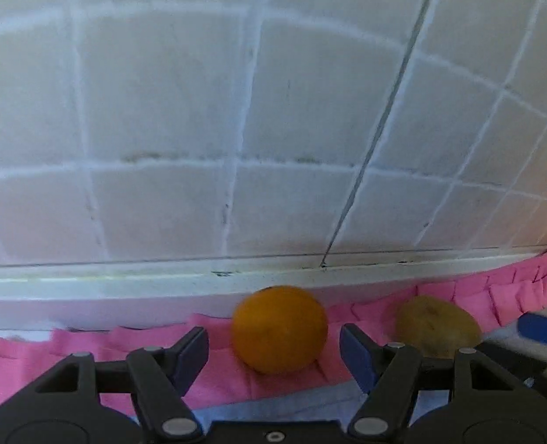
Of the surface at (x=162, y=342) and the surface at (x=223, y=182), the camera is farther from the surface at (x=162, y=342).
Of the surface at (x=484, y=356) and the surface at (x=517, y=257), the camera is farther from the surface at (x=517, y=257).
Of the surface at (x=3, y=193) and the surface at (x=10, y=267), the camera is farther from the surface at (x=10, y=267).
The surface at (x=214, y=187) lies at roughly 16.8 cm from the camera.
A string stretched from the surface at (x=517, y=257) to the surface at (x=10, y=267) would measure 47.5 cm.
